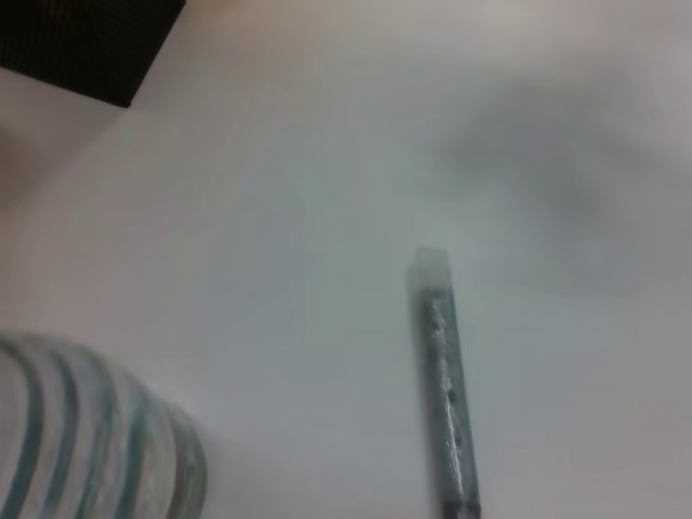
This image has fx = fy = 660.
The segment joining the surface at (x=36, y=51) and the surface at (x=613, y=400) has a length of 28.4 centimetres.
The depth of the surface at (x=354, y=486) is 25.0 centimetres.
The surface at (x=613, y=400) appears at a camera distance of 26.5 centimetres.
The camera is separated from the surface at (x=492, y=343) by 27.2 centimetres.
The depth at the surface at (x=168, y=291) is 27.6 centimetres.
As the crow flies, the surface at (x=427, y=377) to the surface at (x=168, y=291) is 11.3 centimetres.
The surface at (x=354, y=486) and the surface at (x=80, y=176) sit about 17.7 centimetres from each other.
